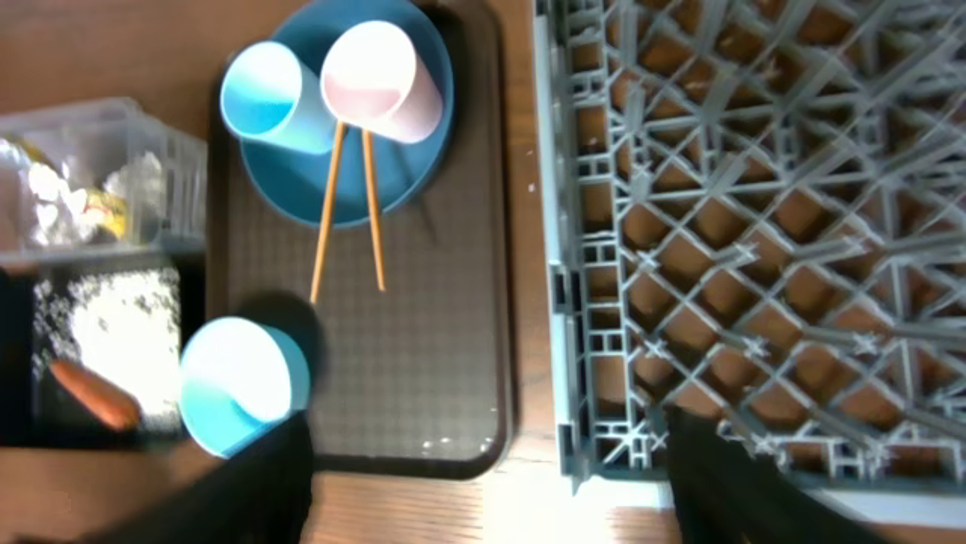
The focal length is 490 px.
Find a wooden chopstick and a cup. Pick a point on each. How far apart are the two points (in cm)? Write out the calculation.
Wooden chopstick: pixel (329, 198), depth ≈ 40.0 cm
Cup: pixel (269, 118), depth ≈ 41.1 cm
Difference in the image plane ≈ 8.8 cm
Depth difference = 41.1 - 40.0 = 1.1 cm
Distance = √(difference in the image plane² + depth difference²) = √(8.8² + 1.1²) = 8.9 cm
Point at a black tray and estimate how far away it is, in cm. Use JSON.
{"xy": [411, 398], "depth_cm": 42.1}
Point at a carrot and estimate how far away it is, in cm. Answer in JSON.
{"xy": [115, 408], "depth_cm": 48.7}
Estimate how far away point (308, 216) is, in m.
0.429
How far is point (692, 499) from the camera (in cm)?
8.0
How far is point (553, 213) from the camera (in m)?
0.297
